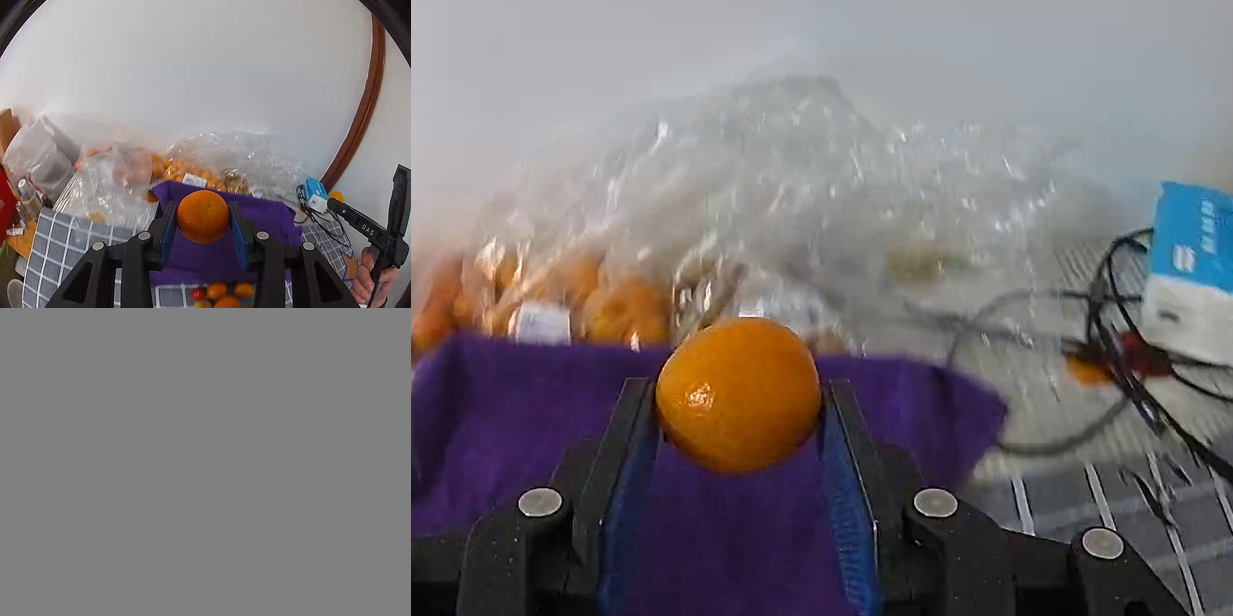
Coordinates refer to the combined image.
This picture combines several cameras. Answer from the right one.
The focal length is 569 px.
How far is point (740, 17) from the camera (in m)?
0.370
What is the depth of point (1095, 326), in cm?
33.6
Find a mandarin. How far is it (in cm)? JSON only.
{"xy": [737, 394], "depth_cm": 10.4}
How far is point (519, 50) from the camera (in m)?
0.394
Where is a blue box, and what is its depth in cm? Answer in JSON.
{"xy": [1200, 274], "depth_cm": 27.7}
